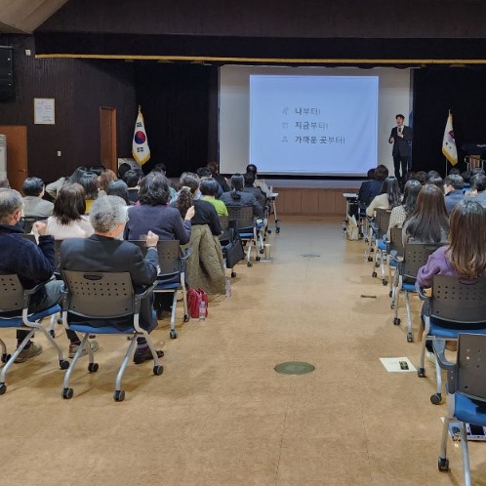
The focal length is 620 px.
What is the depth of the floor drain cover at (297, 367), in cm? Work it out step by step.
Endpoints: (274, 368), (315, 368)
Physical size ≈ 28.7 cm
Apparent size = 315 − 274 = 41 px
Distance = focal length × physical size / apparent size = 620 × 28.7 / 41 = 434.0 cm
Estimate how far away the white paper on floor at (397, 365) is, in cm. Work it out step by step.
Endpoints: (379, 359), (415, 370)
Physical size ≈ 27.2 cm
Apparent size = √((415 − 379)² + (370 − 359)²) = 38 px
Distance = focal length × physical size / apparent size = 620 × 27.2 / 38 = 443.8 cm
